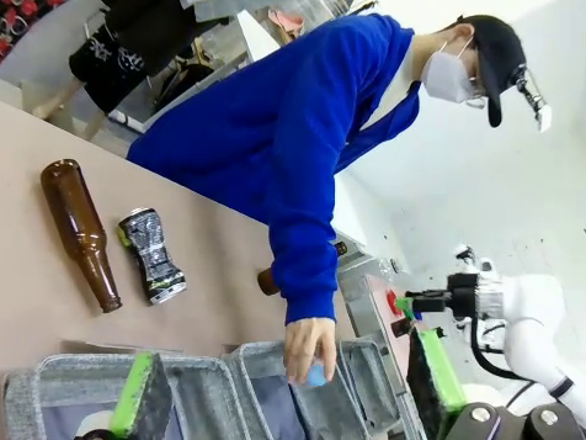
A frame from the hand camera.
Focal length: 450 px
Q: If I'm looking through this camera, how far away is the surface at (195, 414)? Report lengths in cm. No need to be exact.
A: 54 cm
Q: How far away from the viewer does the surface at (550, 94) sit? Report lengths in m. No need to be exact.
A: 2.46 m
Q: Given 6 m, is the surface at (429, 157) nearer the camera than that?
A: yes
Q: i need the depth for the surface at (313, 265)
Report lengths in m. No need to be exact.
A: 0.67 m
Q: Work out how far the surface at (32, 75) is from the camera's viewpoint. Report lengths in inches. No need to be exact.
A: 66 in
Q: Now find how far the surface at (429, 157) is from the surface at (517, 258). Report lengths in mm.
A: 1001 mm
